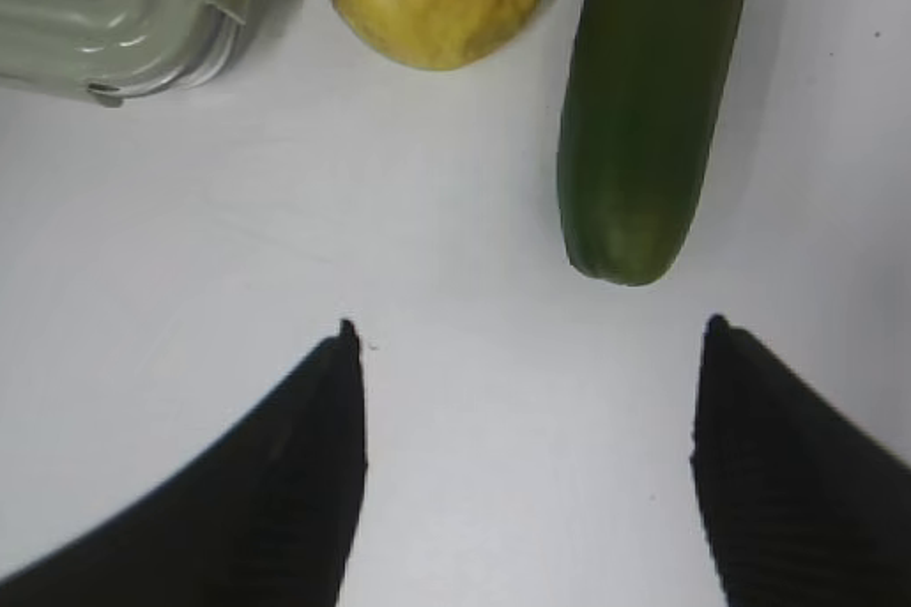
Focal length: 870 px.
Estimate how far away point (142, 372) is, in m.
0.283
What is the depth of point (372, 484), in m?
0.274
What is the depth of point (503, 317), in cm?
27.7
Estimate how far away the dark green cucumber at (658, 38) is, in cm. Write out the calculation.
True size ≈ 4.5 cm
Endpoints: (581, 20), (729, 55)
Size in pixels = √((729 - 581)² + (55 - 20)²) = 152 px
Depth = focal length × true size / size in pixels = 870 × 4.5 / 152 = 25.8 cm
